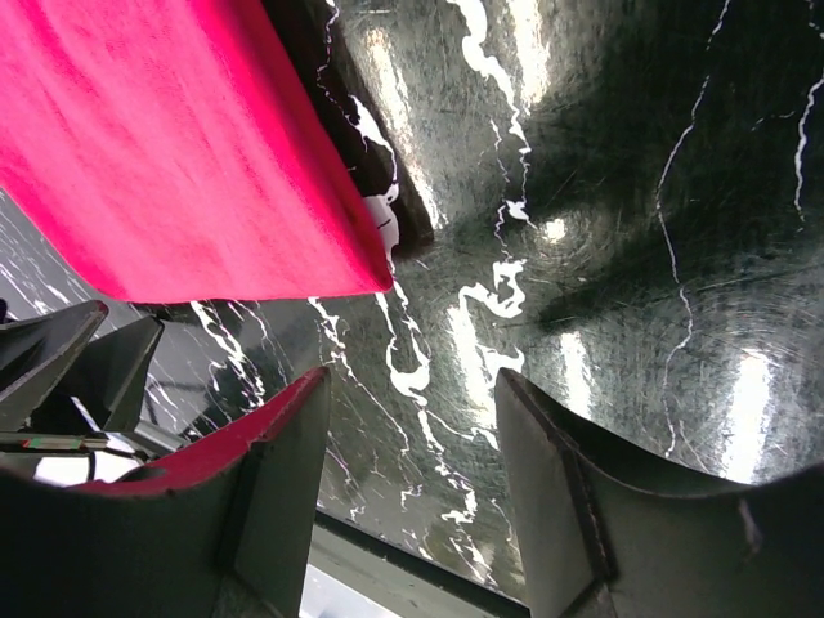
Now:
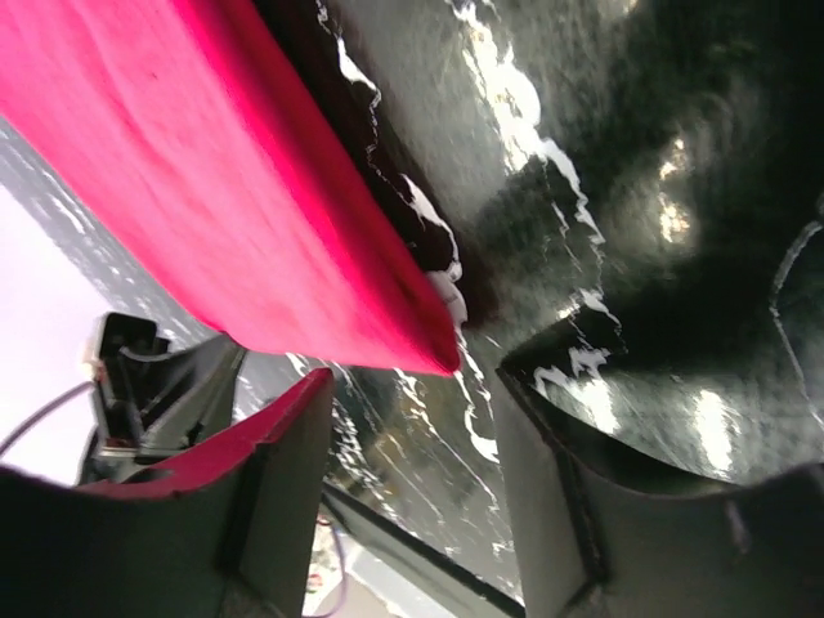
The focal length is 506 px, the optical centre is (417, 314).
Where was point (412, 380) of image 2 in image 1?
[334, 318]
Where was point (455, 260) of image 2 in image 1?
[393, 182]
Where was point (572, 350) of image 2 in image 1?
[495, 264]
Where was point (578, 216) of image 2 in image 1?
[510, 129]
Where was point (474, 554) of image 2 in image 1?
[380, 509]
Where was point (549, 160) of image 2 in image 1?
[489, 76]
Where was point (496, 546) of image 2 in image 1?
[404, 494]
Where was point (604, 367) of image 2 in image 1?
[521, 275]
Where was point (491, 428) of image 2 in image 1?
[411, 358]
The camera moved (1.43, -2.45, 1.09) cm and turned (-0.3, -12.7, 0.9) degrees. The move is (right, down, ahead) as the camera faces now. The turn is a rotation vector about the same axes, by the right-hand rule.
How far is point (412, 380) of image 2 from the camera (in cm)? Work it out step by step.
In image 1: (334, 318)
Lens distortion: small
With the camera's turn undone = (334, 318) rotated by (0.3, 12.7, -0.9) degrees = (447, 316)
Parallax in y = 316 − 380 = -64 px
Pixels from centre = 316 − 314 = 2 px
Depth = (focal length × move down − pixels from centre × move ahead) / parallax = (506 × (-2.45) − 2 × 1.09) / (-64) = (-1239.7 − 2.18) / (-64) = -1241.88 / (-64) = 19.4 cm
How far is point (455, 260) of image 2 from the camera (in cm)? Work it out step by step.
In image 1: (393, 182)
Lens distortion: small
With the camera's turn undone = (393, 182) rotated by (0.3, 12.7, -0.9) degrees = (504, 177)
Parallax in y = 177 − 260 = -83 px
Pixels from centre = 177 − 314 = -137 px
Depth = (focal length × move down − pixels from centre × move ahead) / parallax = (506 × (-2.45) − (-137) × 1.09) / (-83) = (-1239.7 − (-149.33)) / (-83) = -1090.37 / (-83) = 13.1 cm
